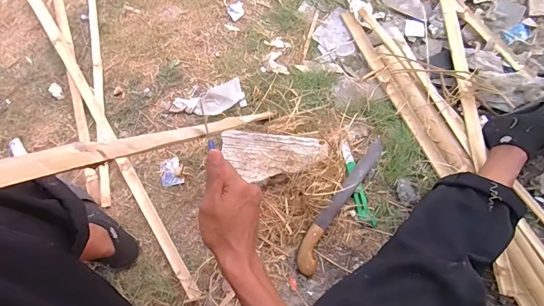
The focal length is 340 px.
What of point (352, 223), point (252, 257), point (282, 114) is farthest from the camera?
point (282, 114)

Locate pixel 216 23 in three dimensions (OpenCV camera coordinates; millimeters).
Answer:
(-148, -344, 916)

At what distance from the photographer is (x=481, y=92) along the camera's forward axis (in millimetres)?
785

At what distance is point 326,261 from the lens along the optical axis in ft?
2.281

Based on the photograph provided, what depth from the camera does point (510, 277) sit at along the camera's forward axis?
2.087ft

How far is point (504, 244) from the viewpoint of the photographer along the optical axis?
0.556 m

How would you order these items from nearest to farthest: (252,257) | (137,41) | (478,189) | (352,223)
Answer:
(252,257), (478,189), (352,223), (137,41)

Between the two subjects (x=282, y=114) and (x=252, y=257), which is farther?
(x=282, y=114)

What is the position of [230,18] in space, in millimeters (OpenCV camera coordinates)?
(-111, -358, 920)

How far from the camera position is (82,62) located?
2.835 ft

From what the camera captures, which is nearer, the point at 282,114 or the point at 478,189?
the point at 478,189

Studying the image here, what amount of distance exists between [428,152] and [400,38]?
0.305 meters

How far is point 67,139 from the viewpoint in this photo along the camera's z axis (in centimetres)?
80.0

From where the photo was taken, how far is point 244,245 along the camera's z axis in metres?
0.370

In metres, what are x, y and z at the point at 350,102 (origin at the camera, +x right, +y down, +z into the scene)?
(0.186, -0.118, 0.814)

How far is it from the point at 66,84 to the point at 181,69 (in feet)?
0.932

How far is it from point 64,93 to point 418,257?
0.855 metres

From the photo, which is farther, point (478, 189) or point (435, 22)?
point (435, 22)

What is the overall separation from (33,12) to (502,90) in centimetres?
118.3

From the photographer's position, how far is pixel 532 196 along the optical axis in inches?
29.14

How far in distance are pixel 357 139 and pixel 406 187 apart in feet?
0.482

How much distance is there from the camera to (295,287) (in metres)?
0.671

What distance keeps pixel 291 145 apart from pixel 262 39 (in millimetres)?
331
